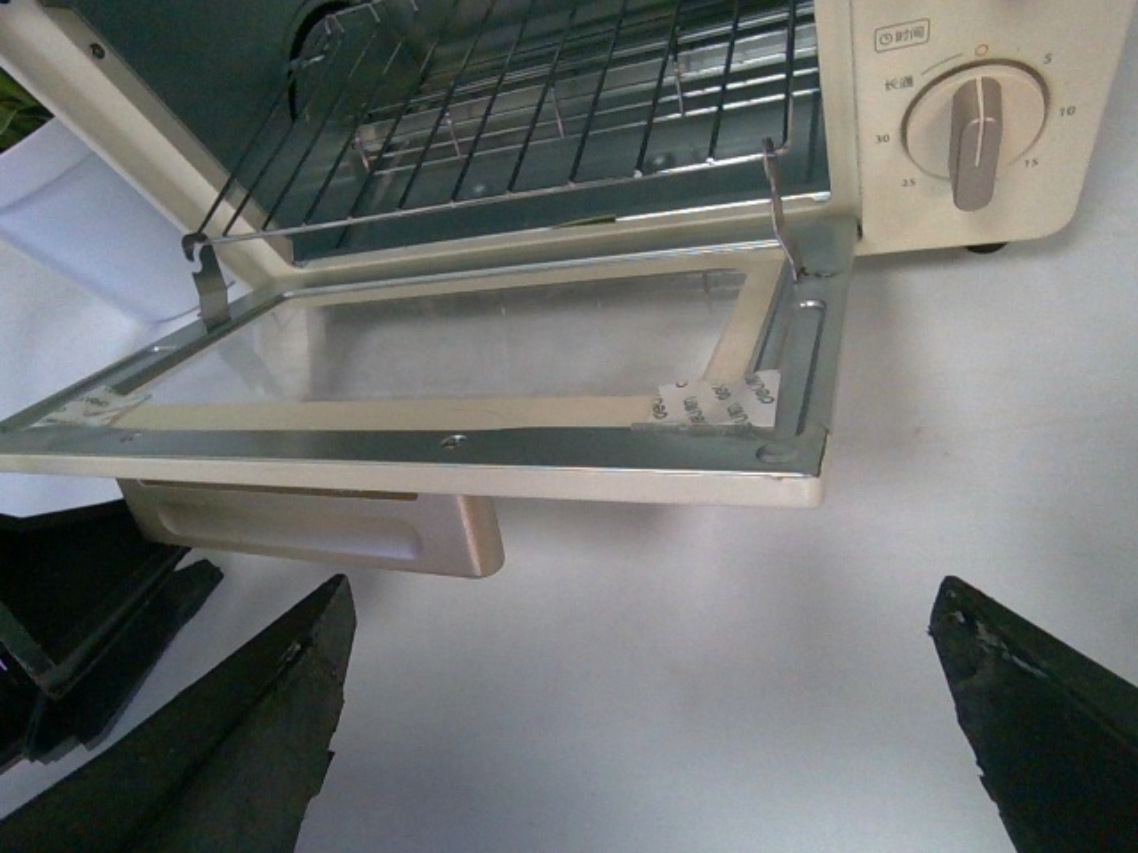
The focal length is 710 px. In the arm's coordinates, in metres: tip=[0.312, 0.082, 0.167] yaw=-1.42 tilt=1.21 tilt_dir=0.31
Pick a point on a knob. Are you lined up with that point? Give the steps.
Knob: pixel (973, 123)
Spot straight below the gripper: (775, 785)
Gap right in the image: about 0.089 m
Gap up in the image: about 0.134 m
Image right, in the arm's axes = (cos(yaw), sin(yaw)) = (cos(-1.42), sin(-1.42)) = (0.150, -0.989)
Image up, in the arm's axes = (-sin(yaw), cos(yaw)) = (0.989, 0.150)
Move = gap right * image right + gap up * image up = 0.089 * (0.150, -0.989) + 0.134 * (0.989, 0.150) = (0.146, -0.068) m
Target = tip + move = (0.312, 0.082) + (0.146, -0.068) = (0.458, 0.014) m
Length of the move = sqrt(0.146^2 + (-0.068)^2) = 0.161 m
Lined up (within 0.02 m)? 0.161 >= 0.02, so no
